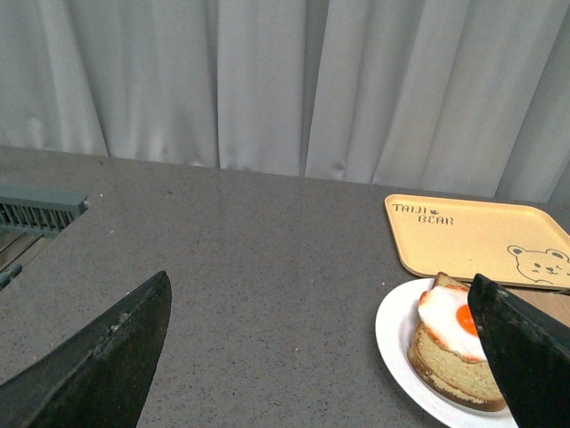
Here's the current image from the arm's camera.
Would a move to the left bring the gripper in line with the plate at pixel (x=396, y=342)? Yes or no? -> No.
How much should the hand move up or down, in its own frame, to line up with the plate? -> Estimate: 24.6 centimetres down.
Please estimate how far the plate lies ahead of the gripper tips along its pointing axis. -> The plate: 19.1 centimetres.
